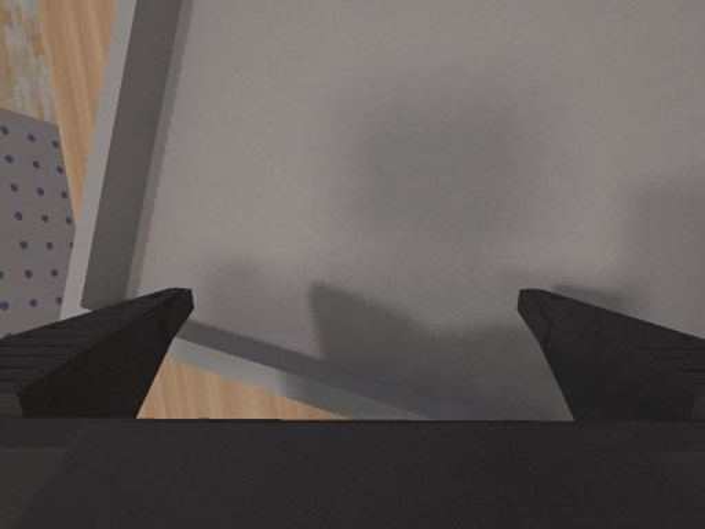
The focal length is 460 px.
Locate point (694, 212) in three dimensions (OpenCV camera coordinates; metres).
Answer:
(0.097, -0.015, 0.131)

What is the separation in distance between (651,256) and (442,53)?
89 millimetres

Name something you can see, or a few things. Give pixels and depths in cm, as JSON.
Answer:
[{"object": "tray", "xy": [395, 189], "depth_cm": 15.3}]

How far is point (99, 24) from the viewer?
0.608 feet

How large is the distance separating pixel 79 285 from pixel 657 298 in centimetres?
18.4

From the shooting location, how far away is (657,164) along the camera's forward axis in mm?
133

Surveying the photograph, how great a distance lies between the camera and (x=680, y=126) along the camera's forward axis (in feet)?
0.432

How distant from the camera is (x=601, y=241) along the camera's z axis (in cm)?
13.7

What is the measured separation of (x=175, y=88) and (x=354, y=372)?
123mm

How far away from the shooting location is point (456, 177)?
0.148 meters

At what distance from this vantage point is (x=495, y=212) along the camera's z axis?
145mm

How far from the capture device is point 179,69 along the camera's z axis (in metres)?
0.173

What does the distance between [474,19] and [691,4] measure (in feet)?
0.195

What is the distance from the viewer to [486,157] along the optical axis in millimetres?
145

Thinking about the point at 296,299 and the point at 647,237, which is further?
the point at 296,299

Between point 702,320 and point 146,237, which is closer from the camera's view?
point 702,320

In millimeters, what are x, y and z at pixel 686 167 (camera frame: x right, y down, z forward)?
(95, -28, 132)

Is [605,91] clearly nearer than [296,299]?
Yes
